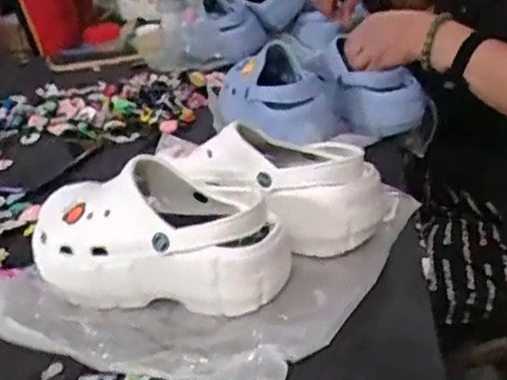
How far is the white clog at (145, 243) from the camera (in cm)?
57.3
